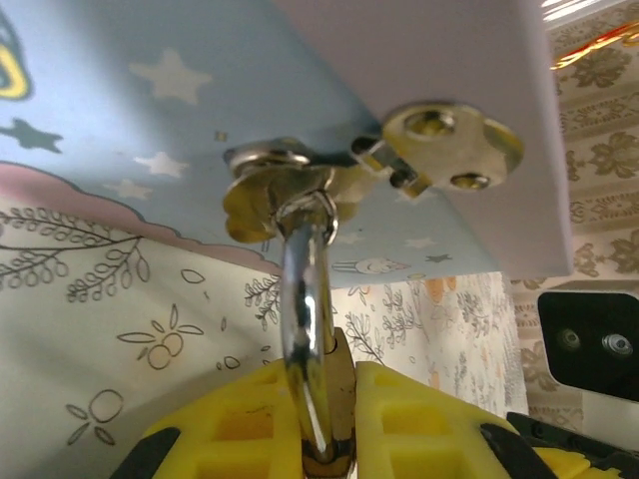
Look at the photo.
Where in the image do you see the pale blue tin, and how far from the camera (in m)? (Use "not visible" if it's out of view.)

(151, 120), 0.047 m

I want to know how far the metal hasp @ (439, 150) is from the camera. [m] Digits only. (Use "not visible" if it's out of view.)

0.052

